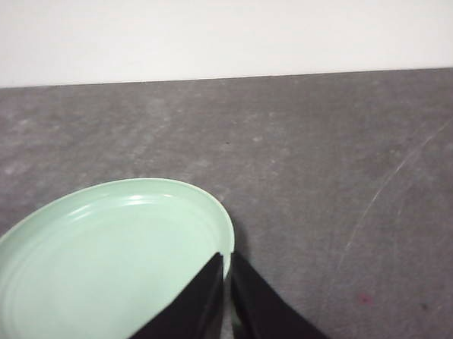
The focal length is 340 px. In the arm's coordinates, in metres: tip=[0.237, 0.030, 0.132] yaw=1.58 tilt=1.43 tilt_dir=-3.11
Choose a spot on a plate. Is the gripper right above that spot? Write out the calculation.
Plate: pixel (104, 265)
Spot straight below the gripper: below the picture
Offset right in the picture ≈ -0.118 m
Offset up in the picture ≈ 0.122 m
Picture right, in the arm's axes = (cos(yaw), sin(yaw)) = (cos(1.58), sin(1.58)) = (-0.009, 1.000)
Picture up, in the arm's axes = (-sin(yaw), cos(yaw)) = (-1.000, -0.009)
Move = offset right × picture right + offset up × picture up = -0.118 × (-0.009, 1.000) + 0.122 × (-1.000, -0.009) = (-0.121, -0.119) m
New position = tip + move = (0.237, 0.030) + (-0.121, -0.119) = (0.116, -0.089) m
Length of the move = √((-0.121)² + (-0.119)²) = 0.170 m
Lined up (within 0.02 m)? 0.170 ≥ 0.02, so no
